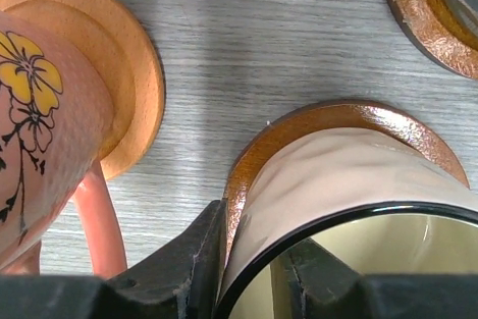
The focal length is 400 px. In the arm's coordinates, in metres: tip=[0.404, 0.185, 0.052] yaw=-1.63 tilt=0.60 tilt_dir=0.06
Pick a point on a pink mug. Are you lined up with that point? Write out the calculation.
Pink mug: pixel (20, 110)
Where the gripper would land, going straight down: (250, 198)
Offset right in the picture ≈ -0.044 m
Offset up in the picture ≈ 0.046 m
Picture right, in the arm's axes = (cos(yaw), sin(yaw)) = (cos(-1.63), sin(-1.63)) = (-0.059, -0.998)
Picture up, in the arm's axes = (-sin(yaw), cos(yaw)) = (0.998, -0.059)
Move = offset right × picture right + offset up × picture up = -0.044 × (-0.059, -0.998) + 0.046 × (0.998, -0.059) = (0.049, 0.041) m
Target = tip + move = (0.404, 0.185) + (0.049, 0.041) = (0.453, 0.226) m
Length of the move = √(0.049² + 0.041²) = 0.064 m
Lined up (within 0.02 m)? 0.064 ≥ 0.02, so no
